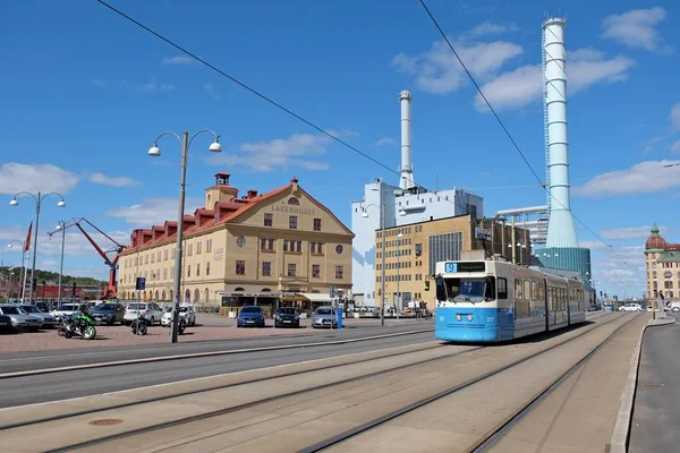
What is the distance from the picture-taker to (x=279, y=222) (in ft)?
245

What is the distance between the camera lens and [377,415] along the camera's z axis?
9.03m

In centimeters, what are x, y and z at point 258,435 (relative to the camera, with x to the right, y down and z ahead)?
(-99, 255, 759)

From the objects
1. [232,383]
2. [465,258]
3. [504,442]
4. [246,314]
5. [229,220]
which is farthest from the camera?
[229,220]

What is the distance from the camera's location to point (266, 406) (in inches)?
382

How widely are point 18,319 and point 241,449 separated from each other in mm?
30528

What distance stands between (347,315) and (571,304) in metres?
33.3

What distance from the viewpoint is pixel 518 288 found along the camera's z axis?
2328cm

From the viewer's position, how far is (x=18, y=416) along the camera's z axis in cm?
867

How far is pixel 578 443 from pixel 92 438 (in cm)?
581

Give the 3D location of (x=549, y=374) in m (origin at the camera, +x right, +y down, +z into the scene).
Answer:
(4.81, 3.40, 14.29)

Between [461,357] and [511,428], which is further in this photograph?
[461,357]

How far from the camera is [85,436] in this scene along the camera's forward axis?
7422 millimetres

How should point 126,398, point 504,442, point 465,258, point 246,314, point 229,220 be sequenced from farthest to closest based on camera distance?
point 229,220, point 246,314, point 465,258, point 126,398, point 504,442

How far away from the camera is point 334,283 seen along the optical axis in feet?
257

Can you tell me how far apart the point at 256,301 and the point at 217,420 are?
6251 centimetres

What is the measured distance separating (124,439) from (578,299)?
36552 millimetres

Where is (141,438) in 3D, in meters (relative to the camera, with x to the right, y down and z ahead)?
(-2.35, 2.52, 7.36)

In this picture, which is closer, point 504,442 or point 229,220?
point 504,442

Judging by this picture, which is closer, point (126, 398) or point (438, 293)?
point (126, 398)

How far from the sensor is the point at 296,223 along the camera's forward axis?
76062mm

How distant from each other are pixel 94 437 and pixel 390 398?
16.4 ft

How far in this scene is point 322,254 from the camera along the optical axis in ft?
256
